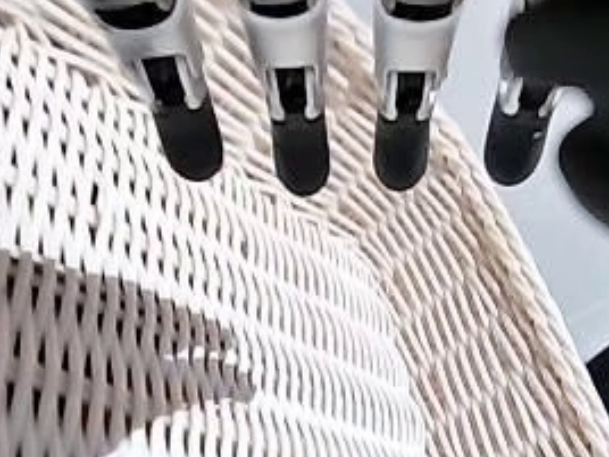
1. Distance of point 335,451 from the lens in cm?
21.0
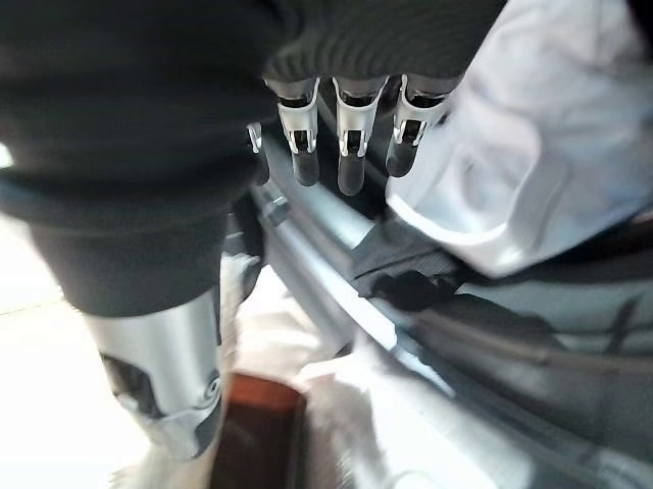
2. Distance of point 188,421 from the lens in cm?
9.0
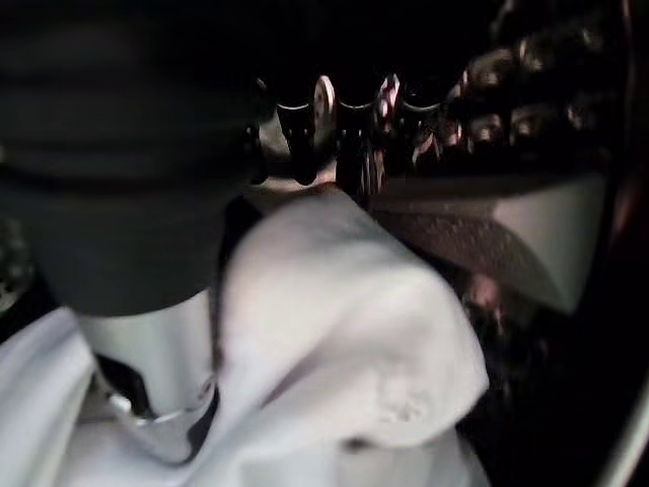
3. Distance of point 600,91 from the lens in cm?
7.5
